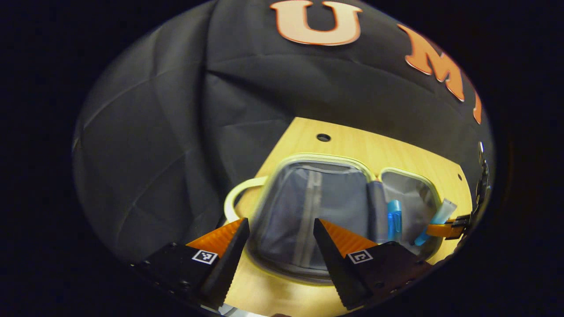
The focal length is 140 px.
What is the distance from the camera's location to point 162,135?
1.321ft

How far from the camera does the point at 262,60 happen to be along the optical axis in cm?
39.9

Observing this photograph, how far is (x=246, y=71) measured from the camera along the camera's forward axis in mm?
456

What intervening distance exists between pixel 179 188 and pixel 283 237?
1.952 ft

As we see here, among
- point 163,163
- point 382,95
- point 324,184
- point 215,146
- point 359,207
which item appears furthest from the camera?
point 215,146

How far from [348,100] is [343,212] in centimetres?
45.6

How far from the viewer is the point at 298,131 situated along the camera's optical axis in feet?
1.79

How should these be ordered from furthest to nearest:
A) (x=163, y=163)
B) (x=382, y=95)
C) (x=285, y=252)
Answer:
(x=163, y=163) > (x=382, y=95) > (x=285, y=252)

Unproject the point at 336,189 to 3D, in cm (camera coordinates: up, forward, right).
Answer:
(-7.0, 28.6, 12.3)

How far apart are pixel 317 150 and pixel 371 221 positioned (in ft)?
1.00

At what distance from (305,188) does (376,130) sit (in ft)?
1.56

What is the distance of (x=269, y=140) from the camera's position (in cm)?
73.1

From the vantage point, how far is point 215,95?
532 mm

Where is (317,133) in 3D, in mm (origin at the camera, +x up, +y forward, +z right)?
(127, 537, 146)

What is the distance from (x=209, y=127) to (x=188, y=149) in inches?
6.43

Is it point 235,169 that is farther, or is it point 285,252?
point 235,169

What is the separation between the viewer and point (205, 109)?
1.814 feet

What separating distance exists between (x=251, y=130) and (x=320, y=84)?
40.9 centimetres

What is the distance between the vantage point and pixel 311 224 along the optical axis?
228 millimetres

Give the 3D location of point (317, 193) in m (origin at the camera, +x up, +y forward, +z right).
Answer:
(-0.076, 0.286, 0.078)

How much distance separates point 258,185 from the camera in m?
0.31

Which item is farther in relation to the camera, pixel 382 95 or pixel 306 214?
pixel 382 95

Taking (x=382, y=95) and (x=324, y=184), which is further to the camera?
(x=382, y=95)
